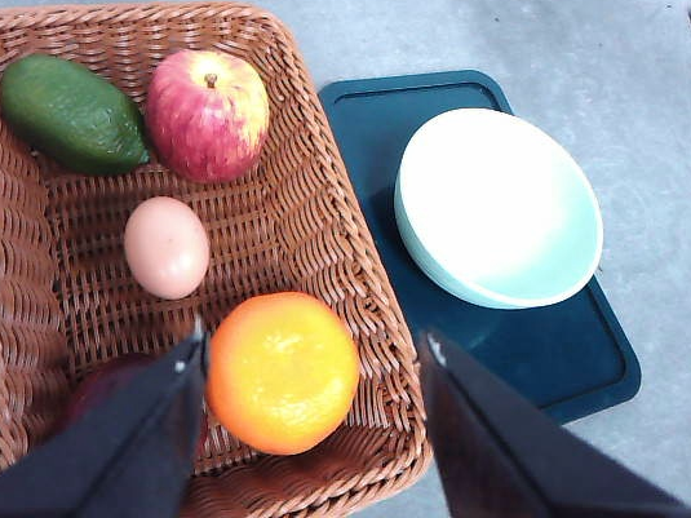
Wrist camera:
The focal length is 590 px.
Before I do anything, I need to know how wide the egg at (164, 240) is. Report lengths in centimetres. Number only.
4.4
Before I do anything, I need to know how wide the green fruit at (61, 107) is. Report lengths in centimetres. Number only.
5.1
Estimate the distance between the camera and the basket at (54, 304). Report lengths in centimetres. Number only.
31.3
